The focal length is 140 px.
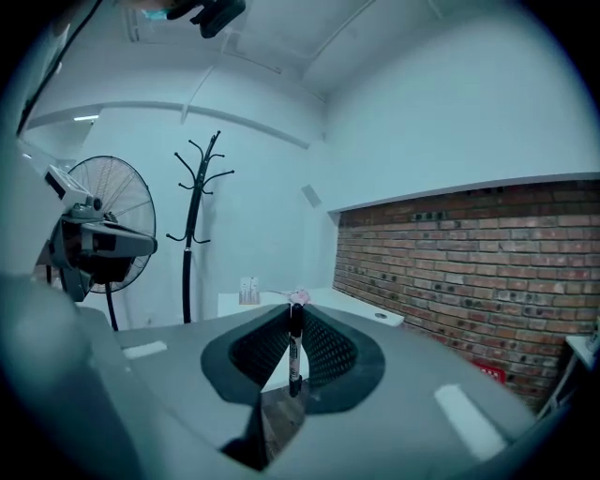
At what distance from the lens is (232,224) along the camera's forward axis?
1002 millimetres

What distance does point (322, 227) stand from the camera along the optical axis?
46.46 inches

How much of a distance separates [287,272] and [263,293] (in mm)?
433

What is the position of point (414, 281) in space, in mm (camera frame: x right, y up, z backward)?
(668, -257, -665)

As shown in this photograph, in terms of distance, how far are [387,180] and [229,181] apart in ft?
3.593

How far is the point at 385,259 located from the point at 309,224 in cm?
69.2

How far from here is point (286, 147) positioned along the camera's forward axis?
1186 millimetres

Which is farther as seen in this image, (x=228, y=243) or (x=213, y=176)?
(x=228, y=243)

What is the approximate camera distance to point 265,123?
103.7 centimetres

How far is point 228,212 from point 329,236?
84.6 centimetres

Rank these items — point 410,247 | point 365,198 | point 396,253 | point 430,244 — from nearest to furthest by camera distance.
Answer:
point 430,244 → point 410,247 → point 396,253 → point 365,198

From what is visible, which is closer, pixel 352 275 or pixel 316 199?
pixel 352 275

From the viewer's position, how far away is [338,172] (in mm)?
1109

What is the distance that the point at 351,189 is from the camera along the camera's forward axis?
0.991 meters

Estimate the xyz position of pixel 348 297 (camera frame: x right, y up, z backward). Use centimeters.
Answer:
(31.1, -38.2, -82.9)

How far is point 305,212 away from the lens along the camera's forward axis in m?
1.282

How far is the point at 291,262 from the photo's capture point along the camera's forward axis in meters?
1.219

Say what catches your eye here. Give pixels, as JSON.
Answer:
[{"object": "dark pen", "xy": [295, 350]}]
